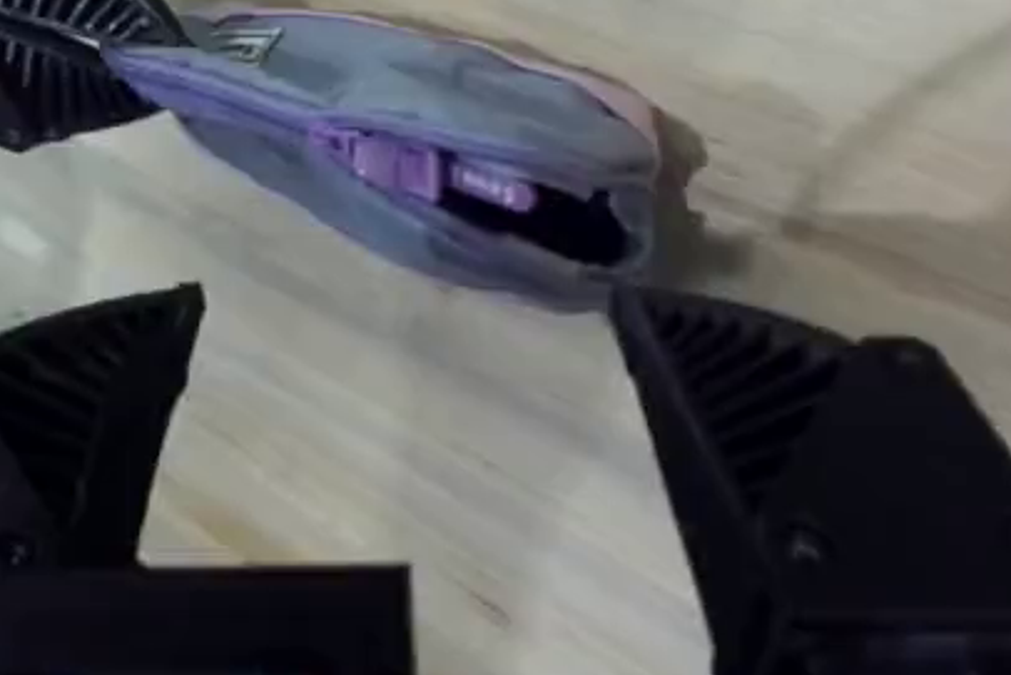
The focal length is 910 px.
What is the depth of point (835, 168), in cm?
29.6
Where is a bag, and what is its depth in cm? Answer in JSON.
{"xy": [479, 160], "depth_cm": 27.4}
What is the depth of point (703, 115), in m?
0.315
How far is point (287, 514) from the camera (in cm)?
45.1
